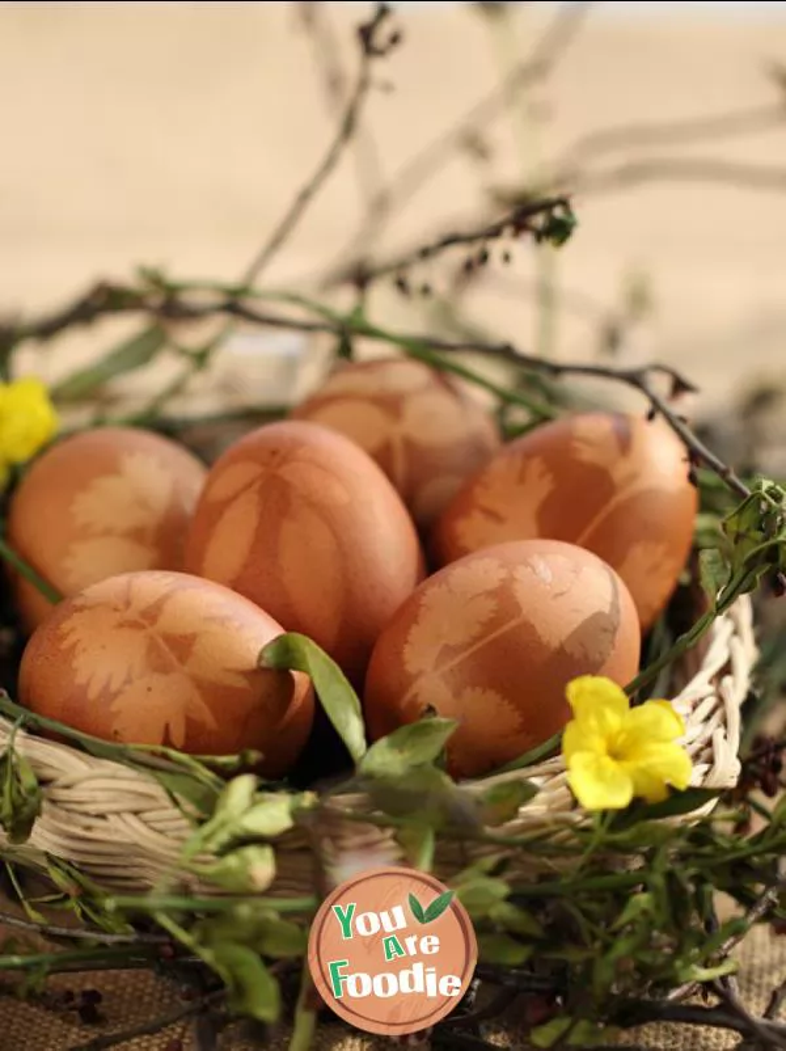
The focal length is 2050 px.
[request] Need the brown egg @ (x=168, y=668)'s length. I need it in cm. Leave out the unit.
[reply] 5.5
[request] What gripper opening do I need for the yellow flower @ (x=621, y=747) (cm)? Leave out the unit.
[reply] 2.5
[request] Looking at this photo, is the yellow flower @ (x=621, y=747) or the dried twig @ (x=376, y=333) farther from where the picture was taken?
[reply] dried twig
